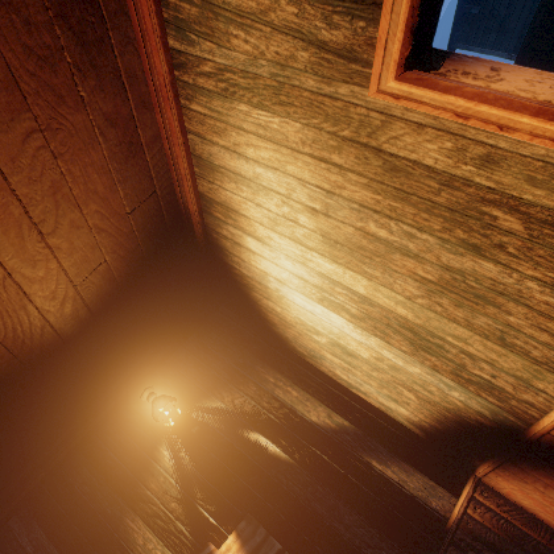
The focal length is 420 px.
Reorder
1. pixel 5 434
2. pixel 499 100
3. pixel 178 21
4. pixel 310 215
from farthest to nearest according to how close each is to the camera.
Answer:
1. pixel 5 434
2. pixel 310 215
3. pixel 178 21
4. pixel 499 100

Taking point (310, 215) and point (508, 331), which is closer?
point (508, 331)

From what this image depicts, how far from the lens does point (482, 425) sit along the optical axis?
3.32 metres

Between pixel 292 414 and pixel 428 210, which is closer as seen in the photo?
pixel 428 210

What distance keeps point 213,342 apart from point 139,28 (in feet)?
10.1

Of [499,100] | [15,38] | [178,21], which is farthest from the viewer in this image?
[178,21]

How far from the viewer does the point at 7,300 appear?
106 inches

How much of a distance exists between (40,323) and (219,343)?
6.53 feet

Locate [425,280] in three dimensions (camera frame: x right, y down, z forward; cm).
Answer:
(87, 2, 266)

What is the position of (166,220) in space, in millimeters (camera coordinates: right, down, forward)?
(-1004, -506, 3704)

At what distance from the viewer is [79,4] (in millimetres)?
2225

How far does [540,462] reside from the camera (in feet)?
10.2

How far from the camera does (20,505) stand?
11.6ft

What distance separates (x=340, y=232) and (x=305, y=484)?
2.30 metres

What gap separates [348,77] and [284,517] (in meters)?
3.36

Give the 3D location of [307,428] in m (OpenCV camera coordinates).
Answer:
(0.27, 1.42, 4.06)

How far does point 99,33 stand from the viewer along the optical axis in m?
2.40

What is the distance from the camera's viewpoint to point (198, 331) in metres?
4.70

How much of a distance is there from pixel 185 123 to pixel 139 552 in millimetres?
3464

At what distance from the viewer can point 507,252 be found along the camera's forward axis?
2.21 metres

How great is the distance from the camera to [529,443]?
10.0ft

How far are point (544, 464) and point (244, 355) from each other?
8.55 feet

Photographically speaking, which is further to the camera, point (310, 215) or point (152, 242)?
point (152, 242)
